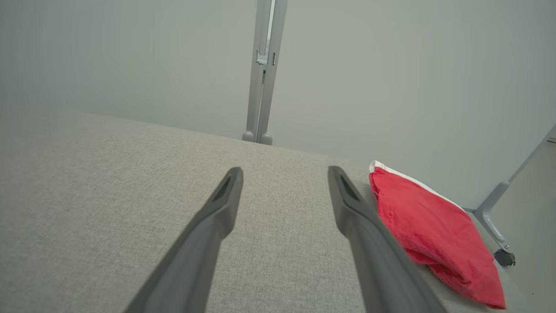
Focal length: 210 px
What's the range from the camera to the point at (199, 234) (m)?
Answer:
0.072 metres
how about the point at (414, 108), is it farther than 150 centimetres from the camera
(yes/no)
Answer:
no
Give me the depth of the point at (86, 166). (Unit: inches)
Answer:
11.2 inches
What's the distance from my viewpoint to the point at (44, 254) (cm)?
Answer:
18.2 centimetres
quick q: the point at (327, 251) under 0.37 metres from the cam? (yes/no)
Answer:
yes
